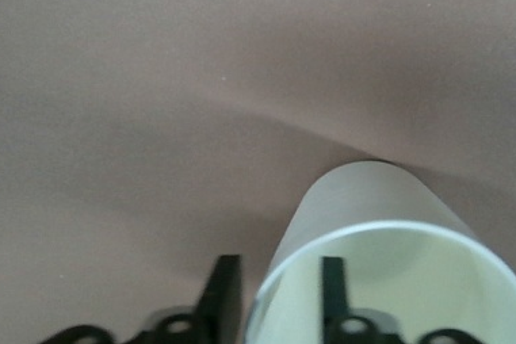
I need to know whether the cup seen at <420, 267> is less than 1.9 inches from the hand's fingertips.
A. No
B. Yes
A. No

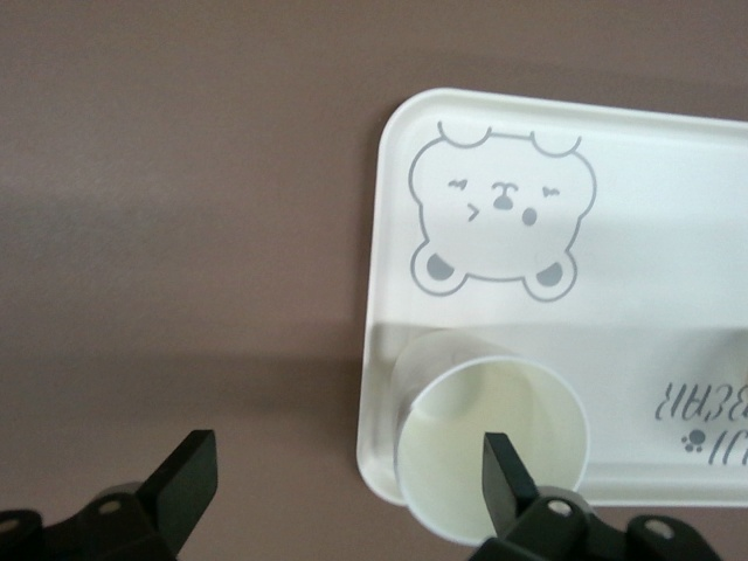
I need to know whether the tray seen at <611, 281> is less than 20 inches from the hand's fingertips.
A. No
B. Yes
B. Yes

